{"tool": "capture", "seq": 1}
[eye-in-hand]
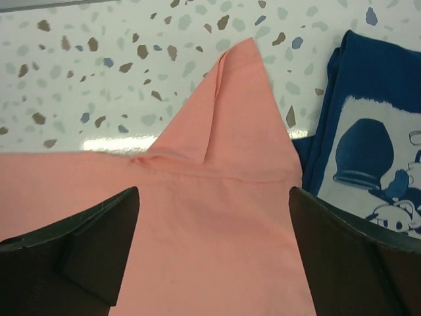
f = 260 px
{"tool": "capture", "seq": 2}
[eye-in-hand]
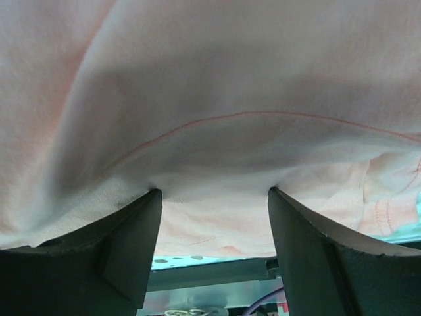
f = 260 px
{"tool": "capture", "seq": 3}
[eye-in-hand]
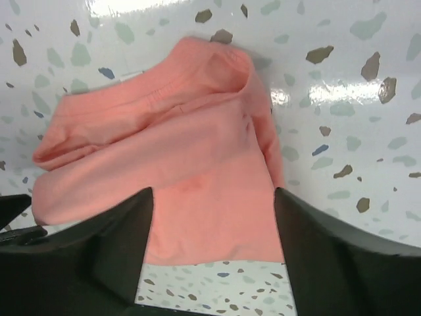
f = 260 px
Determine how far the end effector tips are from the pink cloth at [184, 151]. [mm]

72 mm

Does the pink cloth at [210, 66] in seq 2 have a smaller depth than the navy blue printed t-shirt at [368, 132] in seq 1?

yes

